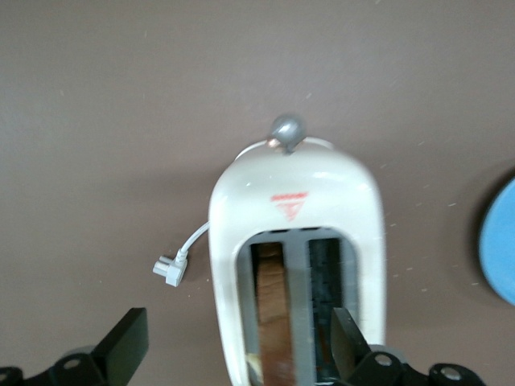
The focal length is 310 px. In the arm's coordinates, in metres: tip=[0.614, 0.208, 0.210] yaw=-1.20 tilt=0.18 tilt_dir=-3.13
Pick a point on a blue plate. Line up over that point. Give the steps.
Blue plate: pixel (497, 232)
Where the gripper would land: (251, 257)
Gap right in the picture: about 0.276 m
Gap up in the picture: about -0.038 m, ignoring height (the point only appears above the landing spot because of the viewpoint)
Picture right, in the arm's axes = (cos(yaw), sin(yaw)) = (cos(-1.20), sin(-1.20)) = (0.362, -0.932)
Picture up, in the arm's axes = (-sin(yaw), cos(yaw)) = (0.932, 0.362)
Move = gap right * picture right + gap up * picture up = 0.276 * (0.362, -0.932) + (-0.038) * (0.932, 0.362) = (0.064, -0.271) m
Target = tip + move = (0.614, 0.208) + (0.064, -0.271) = (0.678, -0.063) m
Length of the move = sqrt(0.064^2 + (-0.271)^2) = 0.278 m
Lined up to begin with (within 0.02 m)? 0.278 >= 0.02, so no
